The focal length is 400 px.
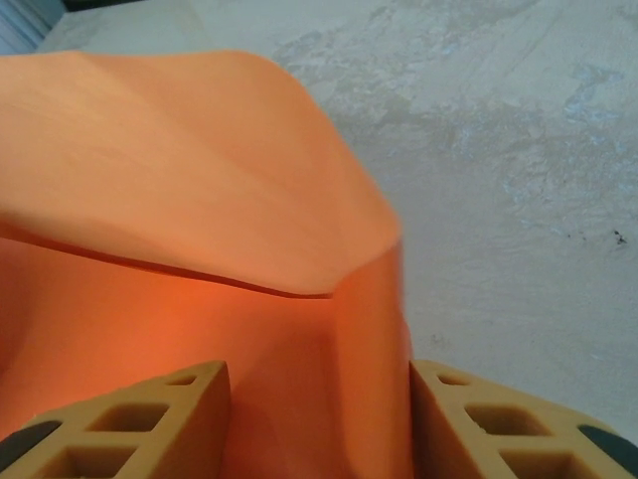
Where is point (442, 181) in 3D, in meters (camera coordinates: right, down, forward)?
(0.087, -0.041, 0.280)

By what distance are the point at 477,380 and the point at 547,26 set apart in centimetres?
34.7

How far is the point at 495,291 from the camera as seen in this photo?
234 mm

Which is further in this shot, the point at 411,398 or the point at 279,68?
the point at 279,68

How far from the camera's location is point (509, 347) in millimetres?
218

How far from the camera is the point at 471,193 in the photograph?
0.27m

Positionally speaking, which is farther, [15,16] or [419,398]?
[15,16]

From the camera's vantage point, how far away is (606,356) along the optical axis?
7.98 inches

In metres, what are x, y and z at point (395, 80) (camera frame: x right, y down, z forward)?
(0.067, -0.138, 0.342)

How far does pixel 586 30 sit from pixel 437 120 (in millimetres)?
134

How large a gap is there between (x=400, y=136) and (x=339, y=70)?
0.11m

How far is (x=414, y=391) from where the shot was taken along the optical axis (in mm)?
88

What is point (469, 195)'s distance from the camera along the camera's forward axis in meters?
0.27

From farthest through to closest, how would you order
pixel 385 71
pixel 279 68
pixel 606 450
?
pixel 279 68 → pixel 385 71 → pixel 606 450

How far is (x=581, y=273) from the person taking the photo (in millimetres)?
225

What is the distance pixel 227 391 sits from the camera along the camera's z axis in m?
0.09

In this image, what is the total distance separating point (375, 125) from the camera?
1.062ft

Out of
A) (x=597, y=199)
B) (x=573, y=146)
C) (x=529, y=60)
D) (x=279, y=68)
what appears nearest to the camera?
(x=597, y=199)

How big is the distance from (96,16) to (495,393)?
74.8 centimetres

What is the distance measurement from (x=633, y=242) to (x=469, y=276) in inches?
3.57

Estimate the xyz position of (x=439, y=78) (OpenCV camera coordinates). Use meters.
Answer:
(0.100, -0.133, 0.328)

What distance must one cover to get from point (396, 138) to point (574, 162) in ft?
0.40
